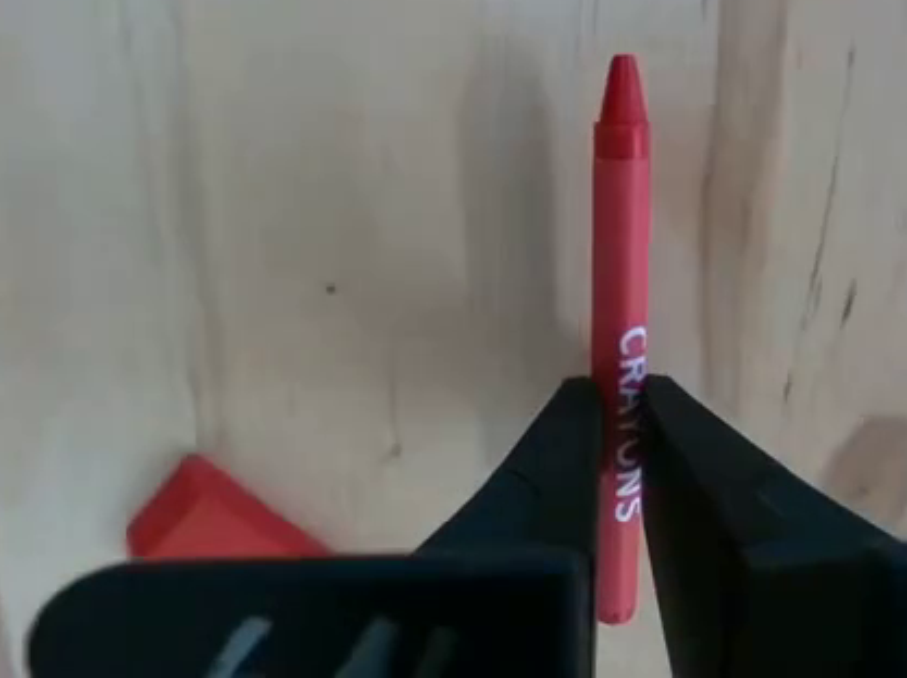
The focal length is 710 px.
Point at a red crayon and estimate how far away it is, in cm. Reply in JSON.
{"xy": [623, 124], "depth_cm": 8.9}
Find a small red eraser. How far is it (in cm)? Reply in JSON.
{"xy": [203, 518], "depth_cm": 11.3}
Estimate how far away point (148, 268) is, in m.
0.105
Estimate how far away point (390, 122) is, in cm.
10.0
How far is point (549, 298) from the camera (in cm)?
10.7
